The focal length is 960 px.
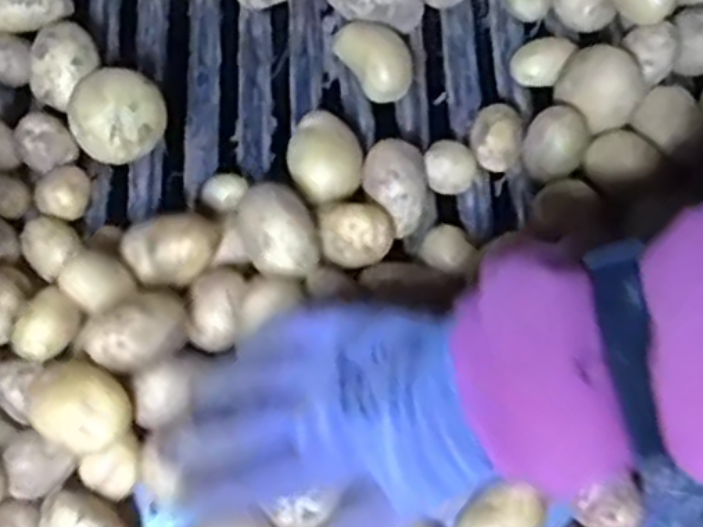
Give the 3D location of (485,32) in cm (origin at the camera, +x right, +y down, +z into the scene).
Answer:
(8.3, -14.2, 59.7)

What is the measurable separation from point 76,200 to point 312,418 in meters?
0.20

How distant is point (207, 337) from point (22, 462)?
0.10 meters

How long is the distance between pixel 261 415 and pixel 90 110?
204 millimetres

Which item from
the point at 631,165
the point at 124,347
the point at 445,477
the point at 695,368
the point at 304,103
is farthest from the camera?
the point at 304,103

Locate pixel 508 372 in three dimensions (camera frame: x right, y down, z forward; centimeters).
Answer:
(5.4, 3.8, 33.1)

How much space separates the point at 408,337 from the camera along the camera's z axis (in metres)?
0.40

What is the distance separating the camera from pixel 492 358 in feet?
1.11

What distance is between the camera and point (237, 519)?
41.1 cm

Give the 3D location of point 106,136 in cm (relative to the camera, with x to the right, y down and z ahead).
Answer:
(-13.2, -6.8, 51.1)

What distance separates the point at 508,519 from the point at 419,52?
0.28 m

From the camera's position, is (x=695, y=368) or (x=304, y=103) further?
(x=304, y=103)

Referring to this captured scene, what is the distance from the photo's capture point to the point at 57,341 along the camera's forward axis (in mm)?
461

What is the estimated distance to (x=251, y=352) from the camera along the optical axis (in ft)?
1.44

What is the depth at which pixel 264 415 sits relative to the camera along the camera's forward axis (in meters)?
0.42

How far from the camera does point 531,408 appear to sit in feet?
1.08

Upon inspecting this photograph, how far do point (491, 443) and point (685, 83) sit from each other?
0.30 m

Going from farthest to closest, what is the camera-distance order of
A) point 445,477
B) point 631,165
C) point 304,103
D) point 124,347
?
point 304,103
point 631,165
point 124,347
point 445,477

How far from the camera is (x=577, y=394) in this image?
0.33m

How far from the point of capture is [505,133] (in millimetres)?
524

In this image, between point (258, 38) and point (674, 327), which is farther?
point (258, 38)

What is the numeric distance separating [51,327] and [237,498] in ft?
0.43

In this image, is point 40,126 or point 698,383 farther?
point 40,126
